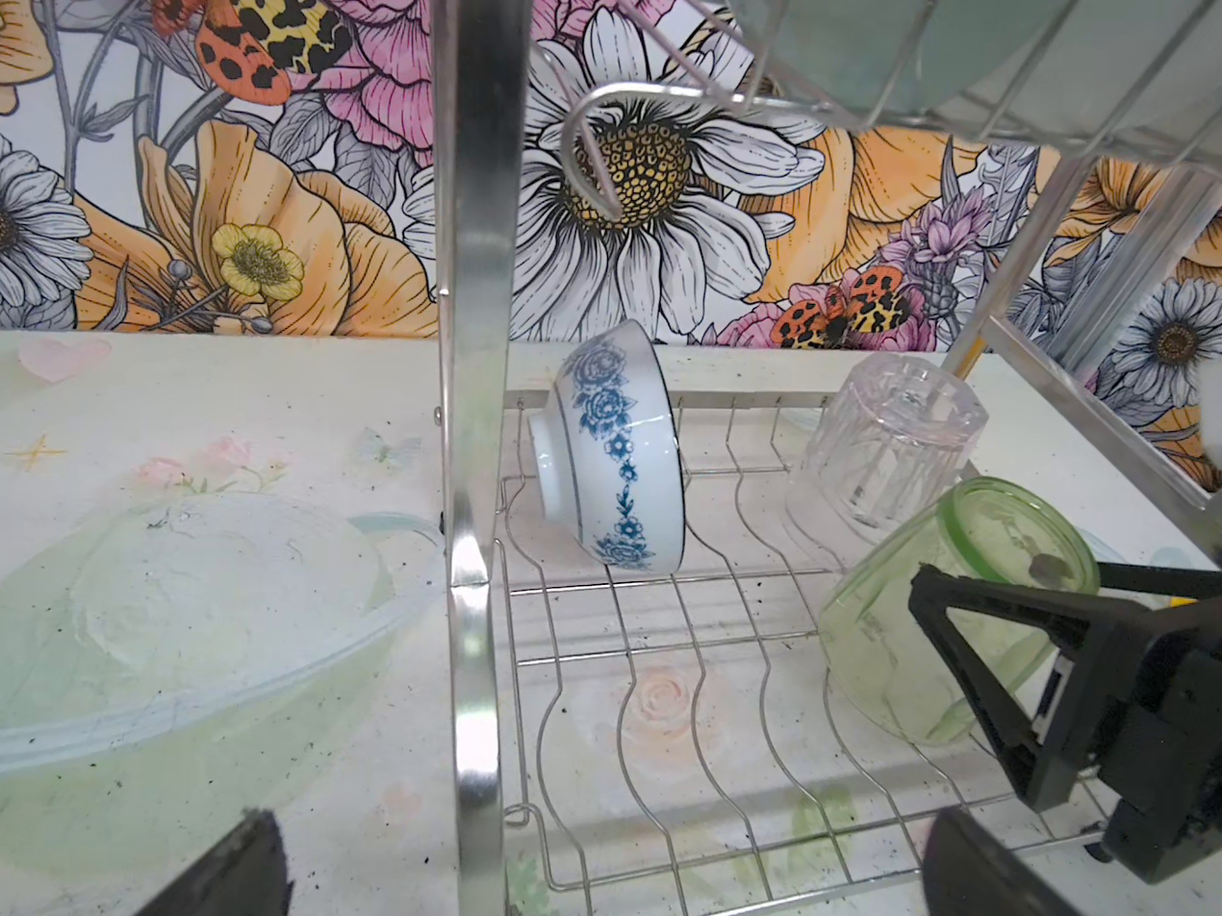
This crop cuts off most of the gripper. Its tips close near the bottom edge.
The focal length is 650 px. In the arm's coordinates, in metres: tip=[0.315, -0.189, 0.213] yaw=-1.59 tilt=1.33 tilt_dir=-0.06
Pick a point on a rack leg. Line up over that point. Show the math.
Rack leg: at (480, 197)
Going straight down, the gripper lands: below the picture
Error right in the picture ≈ -0.033 m
Error up in the picture ≈ 0.082 m
Picture right, in the arm's axes = (cos(yaw), sin(yaw)) = (cos(-1.59), sin(-1.59)) = (-0.019, -1.000)
Picture up, in the arm's axes = (-sin(yaw), cos(yaw)) = (1.000, -0.019)
Move = error right × picture right + error up × picture up = -0.033 × (-0.019, -1.000) + 0.082 × (1.000, -0.019) = (0.083, 0.031) m
Target = tip + move = (0.315, -0.189) + (0.083, 0.031) = (0.398, -0.158) m
Length of the move = √(0.083² + 0.031²) = 0.089 m
Lined up before the move (within 0.02 m)? 0.089 ≥ 0.02, so no
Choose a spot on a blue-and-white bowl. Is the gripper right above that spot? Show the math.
Blue-and-white bowl: at (608, 470)
Going straight down, the gripper lands: below the picture
Error right in the picture ≈ 0.016 m
Error up in the picture ≈ 0.171 m
Picture right, in the arm's axes = (cos(yaw), sin(yaw)) = (cos(-1.59), sin(-1.59)) = (-0.019, -1.000)
Picture up, in the arm's axes = (-sin(yaw), cos(yaw)) = (1.000, -0.019)
Move = error right × picture right + error up × picture up = 0.016 × (-0.019, -1.000) + 0.171 × (1.000, -0.019) = (0.171, -0.019) m
Target = tip + move = (0.315, -0.189) + (0.171, -0.019) = (0.486, -0.208) m
Length of the move = √(0.171² + (-0.019)²) = 0.172 m
Lined up (within 0.02 m)? 0.172 ≥ 0.02, so no
